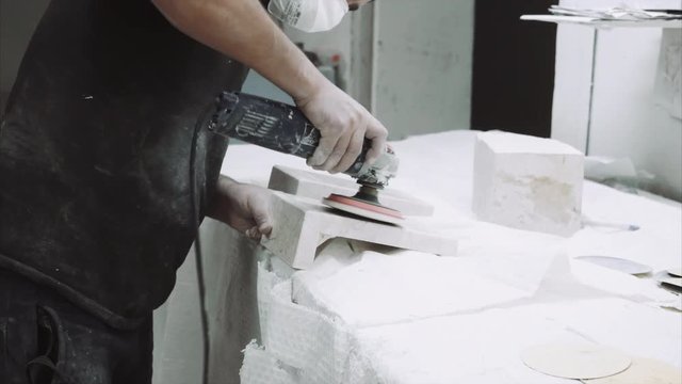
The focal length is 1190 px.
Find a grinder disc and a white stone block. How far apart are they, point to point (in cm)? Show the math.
Grinder disc: pixel (363, 208), depth ≈ 178.0 cm
White stone block: pixel (331, 223), depth ≈ 177.1 cm
Difference across the image ≈ 5.3 cm
Depth difference = 178.0 - 177.1 = 0.9 cm
Total distance = √(difference across the image² + depth difference²) = √(5.3² + 0.9²) = 5.4 cm
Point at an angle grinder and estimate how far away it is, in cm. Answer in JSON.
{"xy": [302, 145], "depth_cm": 168.7}
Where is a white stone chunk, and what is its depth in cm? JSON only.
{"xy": [528, 182], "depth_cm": 209.5}
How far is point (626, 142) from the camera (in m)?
2.64
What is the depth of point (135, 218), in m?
1.74
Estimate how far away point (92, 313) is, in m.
1.75
